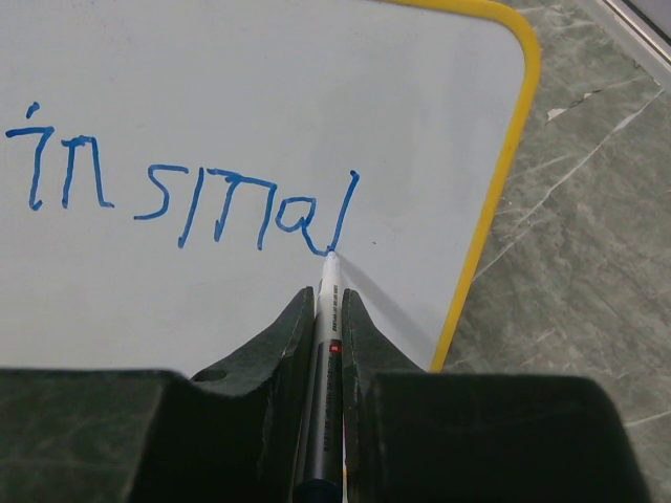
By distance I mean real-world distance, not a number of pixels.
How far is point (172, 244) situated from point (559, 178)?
0.30 metres

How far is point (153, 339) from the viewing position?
0.24m

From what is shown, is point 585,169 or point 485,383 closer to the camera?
point 485,383

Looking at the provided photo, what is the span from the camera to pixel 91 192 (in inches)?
7.72

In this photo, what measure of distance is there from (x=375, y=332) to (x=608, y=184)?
31.4cm

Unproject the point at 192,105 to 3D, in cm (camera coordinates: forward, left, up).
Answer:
(17.4, 6.4, 6.1)

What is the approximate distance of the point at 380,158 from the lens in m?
0.18

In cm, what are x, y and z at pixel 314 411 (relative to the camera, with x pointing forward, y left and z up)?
(9.7, 0.7, -3.8)

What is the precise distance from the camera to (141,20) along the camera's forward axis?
160mm

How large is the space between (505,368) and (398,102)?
22.0 cm

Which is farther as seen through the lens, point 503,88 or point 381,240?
point 381,240

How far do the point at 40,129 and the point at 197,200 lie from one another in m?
0.08

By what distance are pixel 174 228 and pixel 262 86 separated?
0.08 meters

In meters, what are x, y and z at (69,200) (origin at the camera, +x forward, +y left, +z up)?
(0.199, 0.134, 0.024)

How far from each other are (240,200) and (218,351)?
0.310 ft

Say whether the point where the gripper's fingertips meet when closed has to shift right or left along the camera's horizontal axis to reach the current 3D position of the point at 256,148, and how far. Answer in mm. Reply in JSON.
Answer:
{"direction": "left", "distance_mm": 33}

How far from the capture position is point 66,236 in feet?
0.69

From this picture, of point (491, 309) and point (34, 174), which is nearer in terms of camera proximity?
point (34, 174)

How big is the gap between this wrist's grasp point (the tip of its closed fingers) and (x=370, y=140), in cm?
7.1

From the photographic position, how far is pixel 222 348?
233 mm

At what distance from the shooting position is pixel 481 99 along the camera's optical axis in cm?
16.1

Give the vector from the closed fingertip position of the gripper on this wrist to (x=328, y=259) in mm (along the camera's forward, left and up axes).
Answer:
(41, 2, 14)

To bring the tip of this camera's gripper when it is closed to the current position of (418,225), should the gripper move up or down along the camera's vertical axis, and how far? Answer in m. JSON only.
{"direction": "up", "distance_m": 0.030}

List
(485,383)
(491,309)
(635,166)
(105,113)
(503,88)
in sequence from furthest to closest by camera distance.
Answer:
(635,166) > (491,309) > (105,113) > (503,88) > (485,383)

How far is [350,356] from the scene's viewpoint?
0.09 m

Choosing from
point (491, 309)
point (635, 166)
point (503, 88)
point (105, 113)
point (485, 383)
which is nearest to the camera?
point (485, 383)

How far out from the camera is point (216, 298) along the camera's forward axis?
0.712 feet
